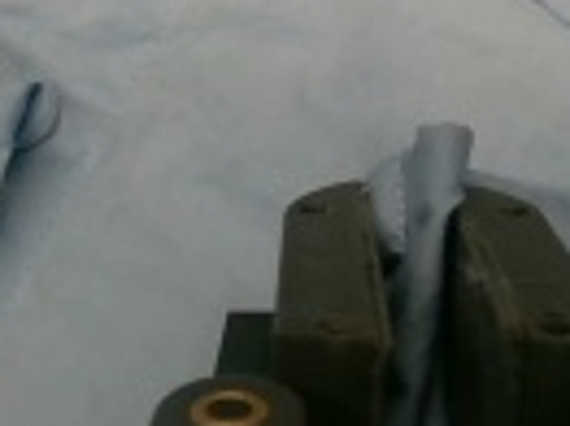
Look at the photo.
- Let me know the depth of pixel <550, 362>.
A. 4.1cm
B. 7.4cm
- B
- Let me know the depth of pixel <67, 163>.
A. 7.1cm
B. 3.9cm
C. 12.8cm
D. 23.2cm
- C
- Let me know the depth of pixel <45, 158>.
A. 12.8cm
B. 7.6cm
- A
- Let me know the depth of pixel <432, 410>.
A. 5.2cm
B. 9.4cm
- B
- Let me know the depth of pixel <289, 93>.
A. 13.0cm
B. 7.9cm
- A
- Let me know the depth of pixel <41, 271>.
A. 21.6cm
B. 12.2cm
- B
